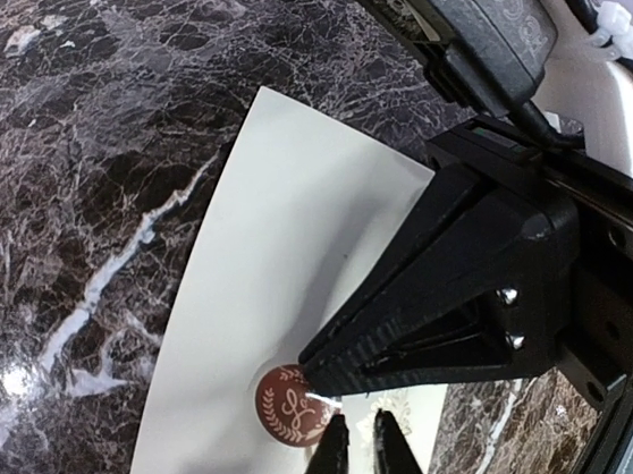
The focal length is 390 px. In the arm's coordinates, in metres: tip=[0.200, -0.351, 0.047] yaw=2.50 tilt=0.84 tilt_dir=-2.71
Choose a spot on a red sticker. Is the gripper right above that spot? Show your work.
Red sticker: pixel (296, 417)
Spot straight below the gripper: (313, 407)
Error right in the picture ≈ -0.009 m
Error up in the picture ≈ -0.001 m
Picture right, in the arm's axes = (cos(yaw), sin(yaw)) = (cos(2.50), sin(2.50)) = (-0.801, 0.598)
Picture up, in the arm's axes = (-sin(yaw), cos(yaw)) = (-0.598, -0.801)
Move = error right × picture right + error up × picture up = -0.009 × (-0.801, 0.598) + (-0.001) × (-0.598, -0.801) = (0.008, -0.005) m
New position = tip + move = (0.200, -0.351) + (0.008, -0.005) = (0.208, -0.356) m
Length of the move = √(0.008² + (-0.005)²) = 0.009 m
Lined up (within 0.02 m)? 0.009 < 0.02, so yes
